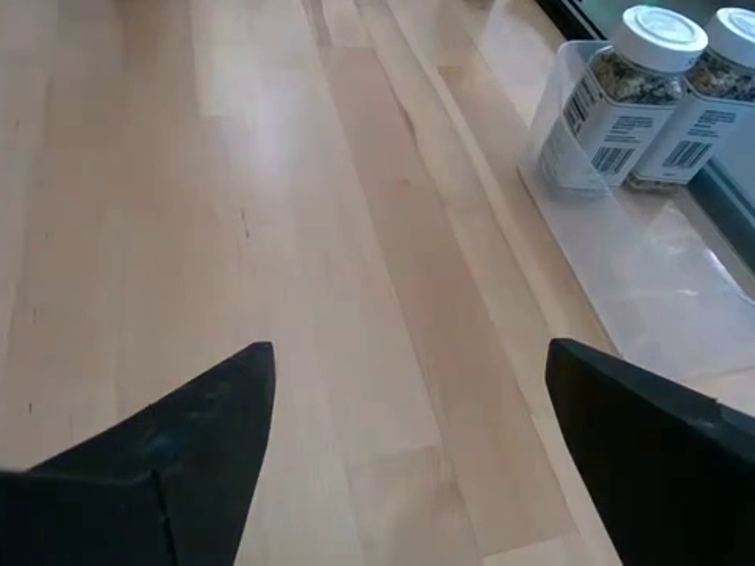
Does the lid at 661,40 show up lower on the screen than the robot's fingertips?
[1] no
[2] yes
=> 1
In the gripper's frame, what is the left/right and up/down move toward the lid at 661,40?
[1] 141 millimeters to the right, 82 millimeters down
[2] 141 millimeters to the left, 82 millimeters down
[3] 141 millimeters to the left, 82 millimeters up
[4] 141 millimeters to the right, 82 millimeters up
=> 4
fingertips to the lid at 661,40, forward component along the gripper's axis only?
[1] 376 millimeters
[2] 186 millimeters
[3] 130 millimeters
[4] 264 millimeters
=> 2
